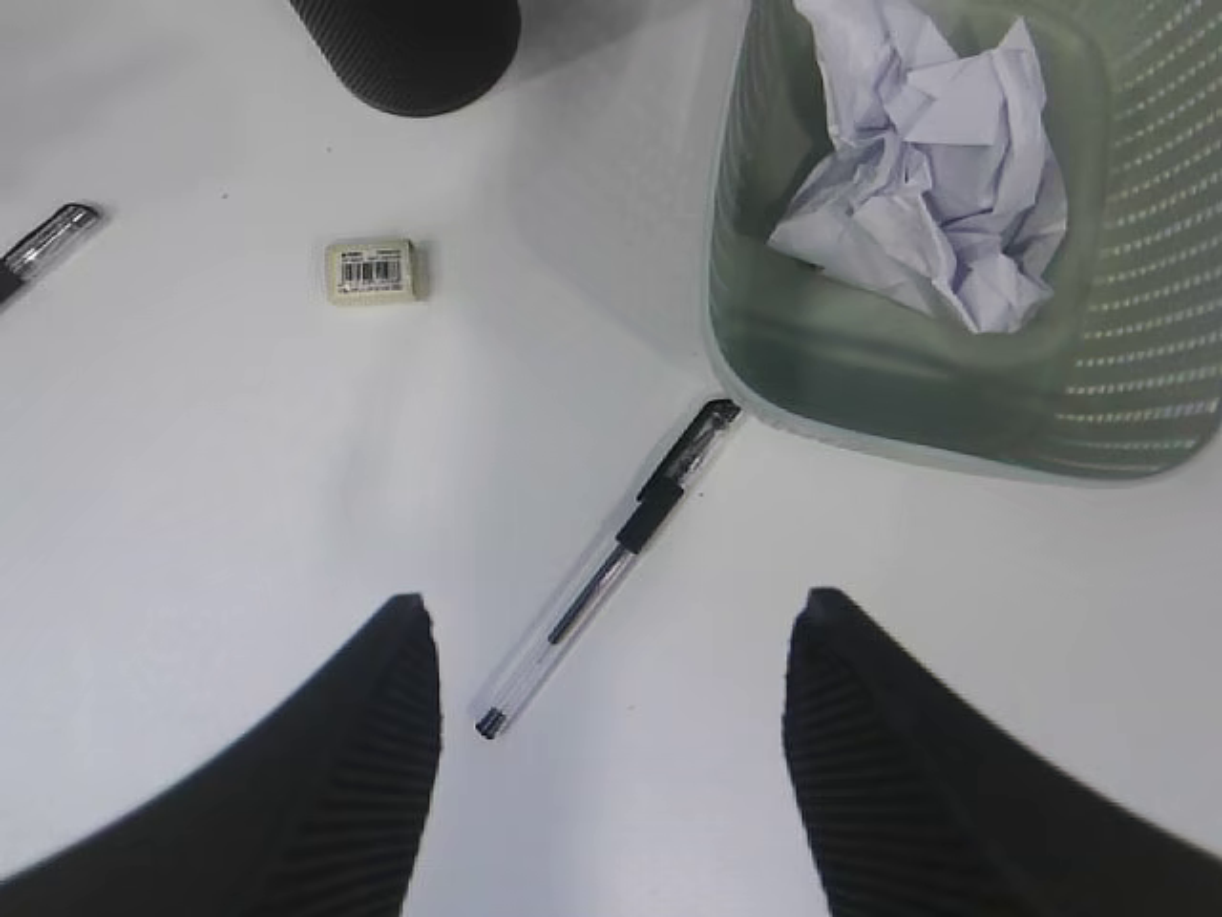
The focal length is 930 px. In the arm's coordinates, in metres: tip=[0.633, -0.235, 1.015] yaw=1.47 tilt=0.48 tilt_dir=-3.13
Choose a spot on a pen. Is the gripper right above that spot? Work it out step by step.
Pen: pixel (611, 564)
Going straight down, the gripper lands at: (629, 518)
Offset right in the picture ≈ -0.006 m
Offset up in the picture ≈ -0.017 m
Picture right, in the arm's axes = (cos(yaw), sin(yaw)) = (cos(1.47), sin(1.47)) = (0.101, 0.995)
Picture up, in the arm's axes = (-sin(yaw), cos(yaw)) = (-0.995, 0.101)
Move = offset right · picture right + offset up · picture up = -0.006 · (0.101, 0.995) + (-0.017) · (-0.995, 0.101) = (0.016, -0.008) m
Goal = tip + move = (0.633, -0.235) + (0.016, -0.008) = (0.649, -0.243) m
Distance to move = √(0.016² + (-0.008)²) = 0.018 m
Lined up (within 0.02 m)? 0.018 < 0.02, so yes
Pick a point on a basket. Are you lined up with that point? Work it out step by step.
Basket: pixel (898, 392)
Going straight down, the gripper lands at: (629, 518)
Offset right in the picture ≈ 0.101 m
Offset up in the picture ≈ 0.046 m
Picture right, in the arm's axes = (cos(yaw), sin(yaw)) = (cos(1.47), sin(1.47)) = (0.101, 0.995)
Picture up, in the arm's axes = (-sin(yaw), cos(yaw)) = (-0.995, 0.101)
Move = offset right · picture right + offset up · picture up = 0.101 · (0.101, 0.995) + 0.046 · (-0.995, 0.101) = (-0.036, 0.105) m
Goal = tip + move = (0.633, -0.235) + (-0.036, 0.105) = (0.597, -0.130) m
Distance to move = √((-0.036)² + 0.105²) = 0.111 m
Lined up (within 0.02 m)? 0.111 ≥ 0.02, so no
